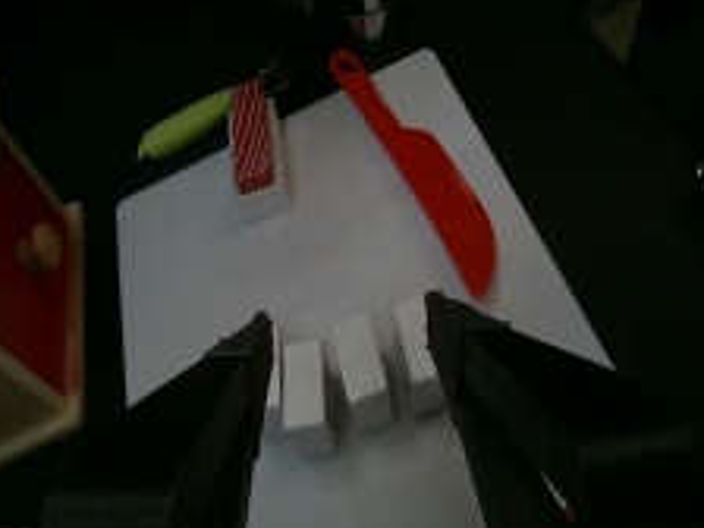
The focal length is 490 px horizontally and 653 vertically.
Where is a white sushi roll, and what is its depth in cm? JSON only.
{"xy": [356, 388], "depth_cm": 25.0}
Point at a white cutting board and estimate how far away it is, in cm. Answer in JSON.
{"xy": [237, 268], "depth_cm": 34.2}
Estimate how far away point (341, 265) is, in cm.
32.9
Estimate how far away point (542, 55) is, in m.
0.382
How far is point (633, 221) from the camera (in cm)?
30.7
